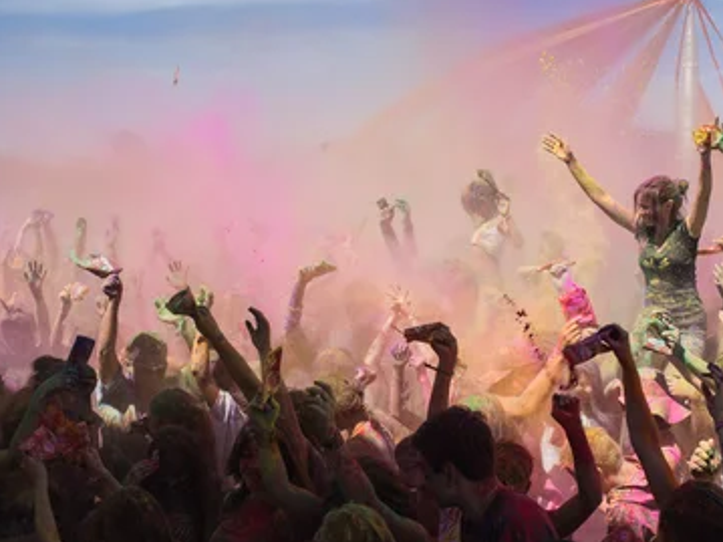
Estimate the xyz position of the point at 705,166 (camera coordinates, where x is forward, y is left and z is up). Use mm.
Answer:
(6179, -1640, 499)

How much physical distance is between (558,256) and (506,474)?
23.4 feet

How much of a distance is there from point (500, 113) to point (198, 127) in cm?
373

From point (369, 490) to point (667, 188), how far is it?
3.22m

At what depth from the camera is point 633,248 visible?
45.4ft

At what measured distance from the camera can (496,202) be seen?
10538 mm

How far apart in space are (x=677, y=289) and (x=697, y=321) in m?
0.19

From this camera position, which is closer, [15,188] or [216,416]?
[216,416]

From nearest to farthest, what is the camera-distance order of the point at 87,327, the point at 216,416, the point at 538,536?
1. the point at 538,536
2. the point at 216,416
3. the point at 87,327

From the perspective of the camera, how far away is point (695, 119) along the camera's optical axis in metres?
15.7

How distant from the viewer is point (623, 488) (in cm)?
438

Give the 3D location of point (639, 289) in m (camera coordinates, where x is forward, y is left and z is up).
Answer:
(11.74, -2.50, -0.16)

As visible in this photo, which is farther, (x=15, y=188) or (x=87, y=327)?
(x=15, y=188)

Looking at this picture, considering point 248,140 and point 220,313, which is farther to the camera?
point 248,140

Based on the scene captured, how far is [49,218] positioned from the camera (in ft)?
40.8

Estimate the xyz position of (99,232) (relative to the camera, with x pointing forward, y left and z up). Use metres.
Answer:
(15.86, 3.12, 0.46)

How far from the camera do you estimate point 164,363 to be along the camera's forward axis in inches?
241

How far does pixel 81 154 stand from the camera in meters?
16.5

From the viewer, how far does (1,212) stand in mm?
16269

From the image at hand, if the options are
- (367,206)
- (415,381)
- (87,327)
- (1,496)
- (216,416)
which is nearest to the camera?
(1,496)

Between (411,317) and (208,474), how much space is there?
10.1ft

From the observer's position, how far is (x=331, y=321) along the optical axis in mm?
9834

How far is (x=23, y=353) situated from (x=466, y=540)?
572 cm
